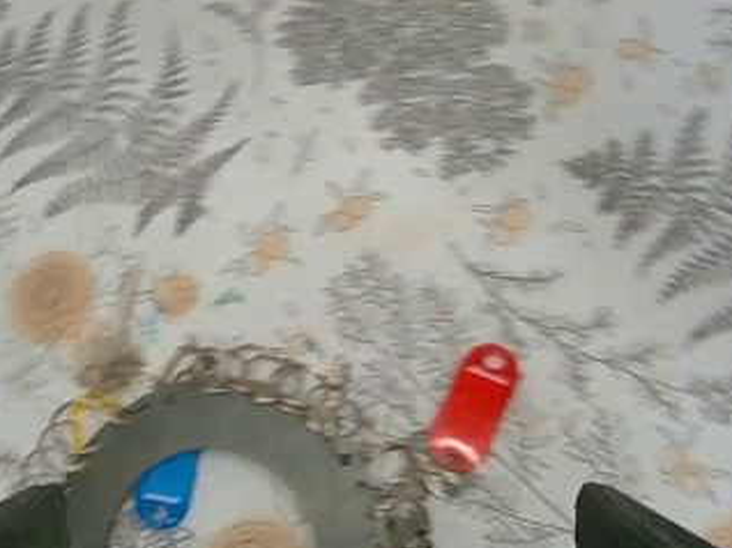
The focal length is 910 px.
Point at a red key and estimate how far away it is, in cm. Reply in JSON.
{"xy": [486, 381], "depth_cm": 32.5}
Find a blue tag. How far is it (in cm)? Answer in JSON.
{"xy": [164, 493], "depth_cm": 34.9}
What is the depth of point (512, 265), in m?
0.336
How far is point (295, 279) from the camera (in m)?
0.356
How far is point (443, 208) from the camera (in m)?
0.347
